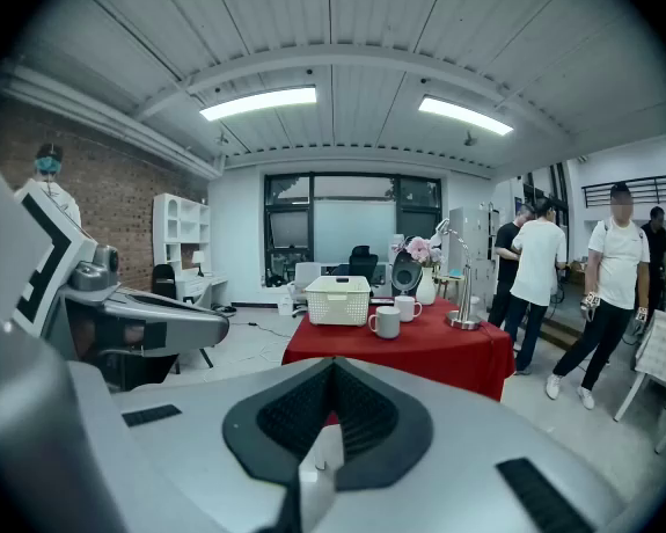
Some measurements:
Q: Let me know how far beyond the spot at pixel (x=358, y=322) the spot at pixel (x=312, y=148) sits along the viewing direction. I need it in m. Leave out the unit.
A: 2.12
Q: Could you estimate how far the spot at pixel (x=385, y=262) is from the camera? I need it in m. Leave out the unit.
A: 3.31
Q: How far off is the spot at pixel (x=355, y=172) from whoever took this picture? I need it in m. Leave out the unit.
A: 3.19
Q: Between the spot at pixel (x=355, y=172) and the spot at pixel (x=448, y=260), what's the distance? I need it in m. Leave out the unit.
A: 2.46
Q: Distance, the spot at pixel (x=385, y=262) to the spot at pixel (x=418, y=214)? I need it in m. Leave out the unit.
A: 1.17
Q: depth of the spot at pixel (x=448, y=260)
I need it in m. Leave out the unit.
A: 2.94
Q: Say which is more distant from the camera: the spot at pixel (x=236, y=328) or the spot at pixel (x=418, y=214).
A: spot at pixel (x=418, y=214)
